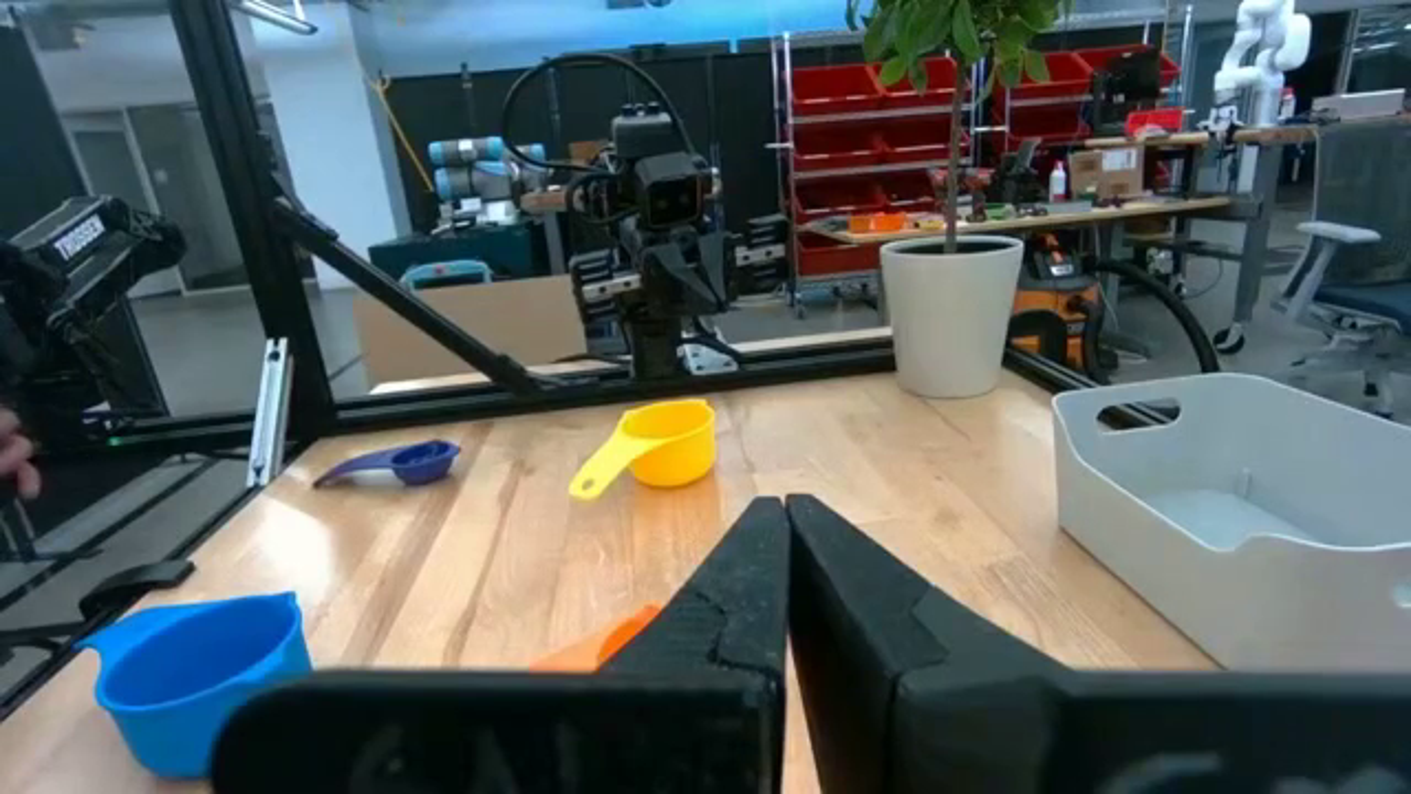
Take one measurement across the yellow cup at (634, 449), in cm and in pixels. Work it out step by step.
True size ≈ 9.3 cm
Opposite edges: (591, 456), (713, 438)
Size in the image = √((713 − 591)² + (456 − 438)²) = 123 px
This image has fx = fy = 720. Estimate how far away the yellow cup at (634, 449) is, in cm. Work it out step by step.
Distance from the camera = focal length × true size / size in the image = 720 × 9.3 / 123 = 54.4 cm
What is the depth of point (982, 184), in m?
3.194
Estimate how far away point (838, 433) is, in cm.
62.4
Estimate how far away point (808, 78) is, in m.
4.049
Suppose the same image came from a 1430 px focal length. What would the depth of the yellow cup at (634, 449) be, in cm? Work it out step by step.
Distance from the camera = focal length × true size / size in the image = 1430 × 9.3 / 123 = 108.1 cm
